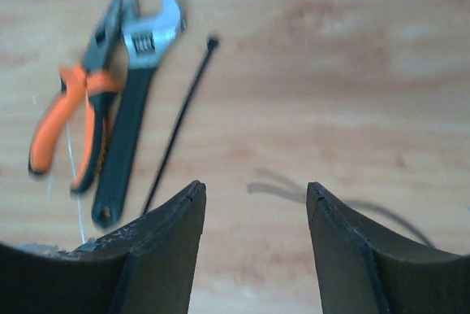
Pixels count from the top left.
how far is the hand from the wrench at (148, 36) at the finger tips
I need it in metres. 0.155 metres away.
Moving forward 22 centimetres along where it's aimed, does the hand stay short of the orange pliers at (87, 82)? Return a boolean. False
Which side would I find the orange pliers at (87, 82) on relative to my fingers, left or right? Going by the photo, left.
